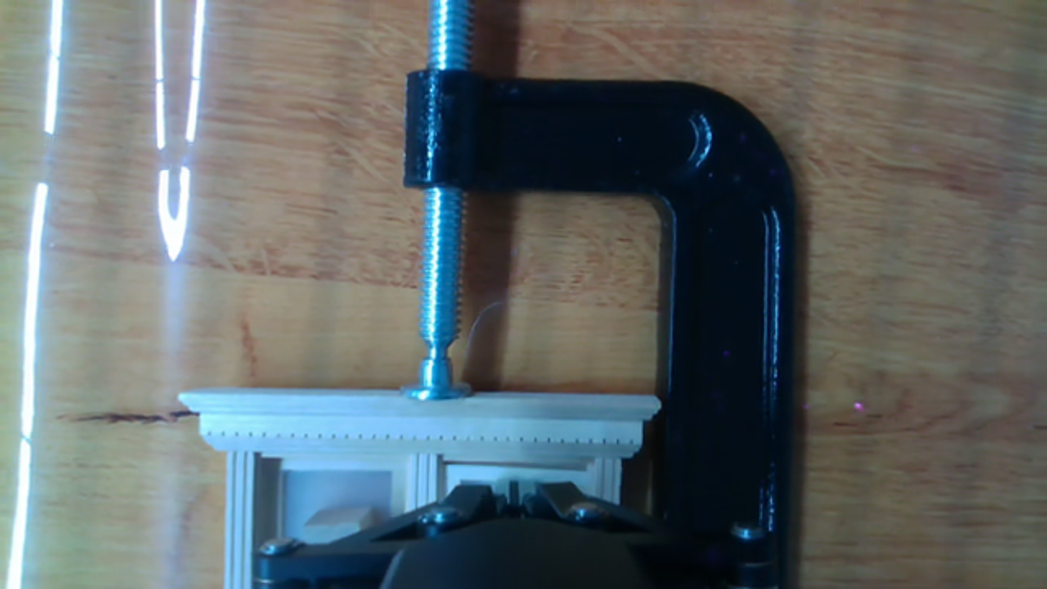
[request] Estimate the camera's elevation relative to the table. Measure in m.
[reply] The camera is at 0.269 m.
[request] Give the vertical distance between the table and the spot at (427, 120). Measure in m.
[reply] It's 0.028 m up.
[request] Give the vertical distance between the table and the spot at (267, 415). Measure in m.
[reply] It's 0.020 m up.
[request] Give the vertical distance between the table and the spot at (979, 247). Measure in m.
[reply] It's 0.000 m up.
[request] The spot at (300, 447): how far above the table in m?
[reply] It's 0.016 m up.
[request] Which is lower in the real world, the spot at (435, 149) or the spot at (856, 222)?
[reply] It's the spot at (856, 222).
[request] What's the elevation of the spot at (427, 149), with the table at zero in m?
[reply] It's 0.028 m up.
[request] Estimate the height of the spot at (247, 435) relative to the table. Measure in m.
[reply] Its height is 0.018 m.
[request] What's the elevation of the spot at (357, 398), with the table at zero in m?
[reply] It's 0.022 m up.
